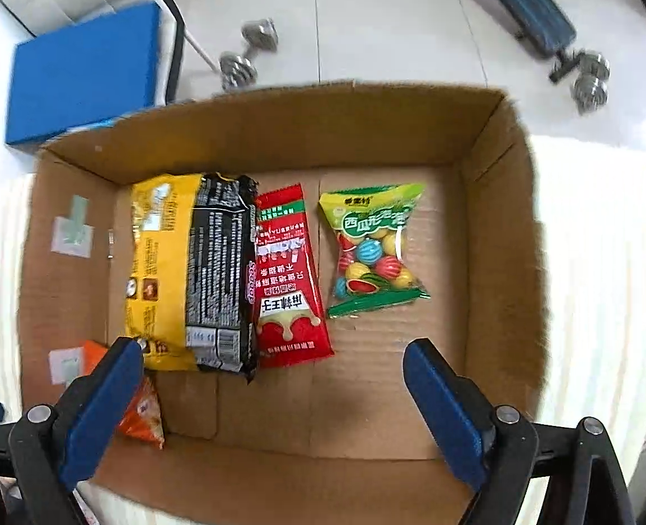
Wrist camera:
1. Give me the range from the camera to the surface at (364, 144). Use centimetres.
22.7 centimetres
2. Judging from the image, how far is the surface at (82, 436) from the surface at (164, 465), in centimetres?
19.9 centimetres
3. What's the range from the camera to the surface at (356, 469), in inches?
9.0 inches
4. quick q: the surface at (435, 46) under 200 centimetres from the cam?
yes
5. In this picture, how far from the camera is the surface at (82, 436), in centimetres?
5.9 centimetres
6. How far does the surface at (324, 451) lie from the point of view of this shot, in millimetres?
246 millimetres
